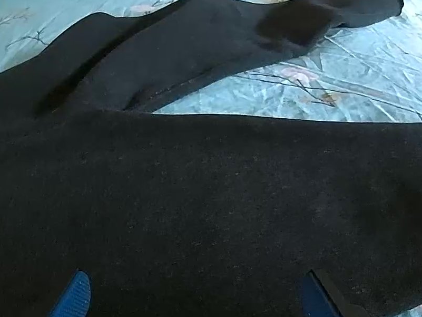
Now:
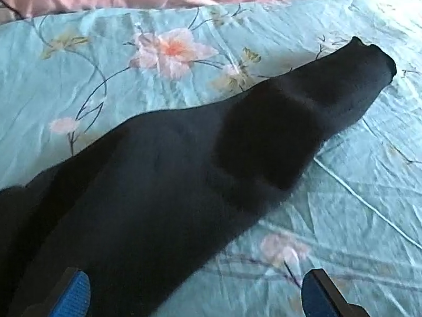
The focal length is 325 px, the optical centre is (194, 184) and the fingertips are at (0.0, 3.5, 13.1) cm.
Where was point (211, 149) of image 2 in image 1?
[254, 25]
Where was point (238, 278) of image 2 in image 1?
[262, 82]
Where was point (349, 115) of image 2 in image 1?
[358, 16]
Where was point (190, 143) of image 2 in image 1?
[238, 16]
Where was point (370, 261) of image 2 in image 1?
[364, 87]
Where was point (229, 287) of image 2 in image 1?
[255, 85]
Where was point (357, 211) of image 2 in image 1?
[357, 65]
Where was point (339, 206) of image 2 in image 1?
[343, 61]
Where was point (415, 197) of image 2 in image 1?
[406, 68]
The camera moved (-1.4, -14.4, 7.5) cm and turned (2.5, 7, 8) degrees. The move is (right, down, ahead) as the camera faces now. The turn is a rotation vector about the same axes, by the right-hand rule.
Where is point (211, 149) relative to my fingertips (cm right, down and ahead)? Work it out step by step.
Match in image 1: (254, 25)
Lens distortion: too large to triangulate
Depth by eye ≈ 27.2 cm
Right of the camera = (x - centre x) × depth / focal length = (211 - 194) × 27.2 / 325 = 1.4 cm
Down from the camera = (y - centre y) × depth / focal length = (149 - 184) × 27.2 / 325 = -2.9 cm
From the fingertips = (right, down, depth) - fingertips = (1.4, -2.9, 27.2) - (0.0, 3.5, 13.1) = (1.4, -6.4, 14.1) cm
Would the fingertips close on that exact spot? no
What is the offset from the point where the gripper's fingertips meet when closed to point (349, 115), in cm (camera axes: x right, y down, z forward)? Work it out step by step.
Match in image 1: (358, 16)
Lens distortion: too large to triangulate
Depth by eye ≈ 27.1 cm
Right of the camera ≈ 14.3 cm
Down from the camera ≈ -6.4 cm
From the fingertips = (right, down, depth) - fingertips = (14.3, -6.4, 27.1) - (0.0, 3.5, 13.1) = (14.3, -9.9, 14.0) cm
Would the fingertips close on that exact spot? no
